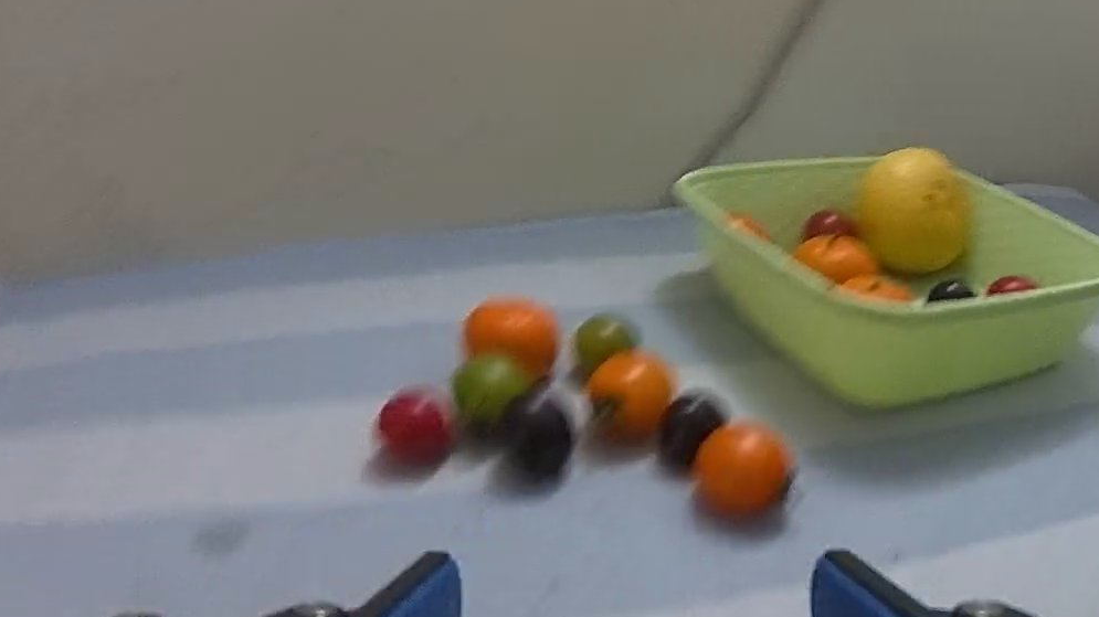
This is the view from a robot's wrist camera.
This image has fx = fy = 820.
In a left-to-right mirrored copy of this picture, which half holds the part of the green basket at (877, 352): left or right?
left
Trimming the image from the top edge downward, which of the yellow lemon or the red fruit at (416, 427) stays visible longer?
the red fruit
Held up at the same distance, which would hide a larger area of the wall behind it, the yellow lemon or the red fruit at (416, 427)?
the yellow lemon
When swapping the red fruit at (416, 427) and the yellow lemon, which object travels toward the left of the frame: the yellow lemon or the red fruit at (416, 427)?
the yellow lemon
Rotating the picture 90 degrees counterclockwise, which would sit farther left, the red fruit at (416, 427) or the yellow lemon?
the yellow lemon
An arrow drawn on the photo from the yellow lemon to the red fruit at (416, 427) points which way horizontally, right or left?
left
